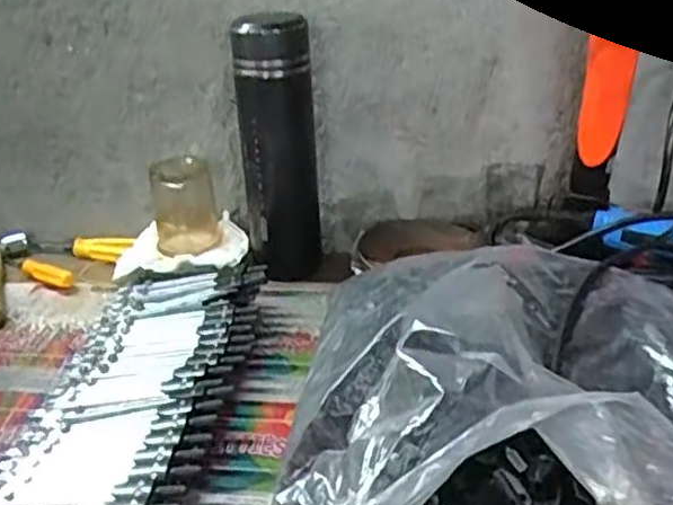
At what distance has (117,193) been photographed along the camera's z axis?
691 millimetres

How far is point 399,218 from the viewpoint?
70.3 cm

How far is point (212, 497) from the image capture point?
42.4 centimetres

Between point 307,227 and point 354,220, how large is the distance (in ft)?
0.203

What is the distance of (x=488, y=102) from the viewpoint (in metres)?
0.645

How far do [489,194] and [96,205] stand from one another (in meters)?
0.368

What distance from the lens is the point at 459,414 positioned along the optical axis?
0.310 m

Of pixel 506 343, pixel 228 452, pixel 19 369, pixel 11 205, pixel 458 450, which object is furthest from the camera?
pixel 11 205

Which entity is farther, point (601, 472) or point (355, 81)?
point (355, 81)

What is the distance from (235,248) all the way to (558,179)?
11.71 inches

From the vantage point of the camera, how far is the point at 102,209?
694 mm

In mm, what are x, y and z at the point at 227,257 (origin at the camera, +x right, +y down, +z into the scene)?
(-97, 4, 648)

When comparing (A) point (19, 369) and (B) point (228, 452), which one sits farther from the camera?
(A) point (19, 369)

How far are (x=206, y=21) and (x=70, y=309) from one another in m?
0.270

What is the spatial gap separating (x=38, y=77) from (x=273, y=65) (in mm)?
226

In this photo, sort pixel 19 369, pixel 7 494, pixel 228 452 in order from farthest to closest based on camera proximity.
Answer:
pixel 19 369 → pixel 228 452 → pixel 7 494

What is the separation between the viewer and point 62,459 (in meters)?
0.429

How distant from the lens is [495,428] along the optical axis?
290mm

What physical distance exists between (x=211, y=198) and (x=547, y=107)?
310mm

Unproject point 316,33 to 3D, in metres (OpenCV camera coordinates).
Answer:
(-0.017, -0.185, 0.621)

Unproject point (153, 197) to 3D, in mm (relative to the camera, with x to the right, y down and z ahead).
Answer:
(-164, -49, 657)

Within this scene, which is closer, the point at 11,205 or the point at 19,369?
the point at 19,369

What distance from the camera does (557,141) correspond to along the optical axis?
0.654 meters
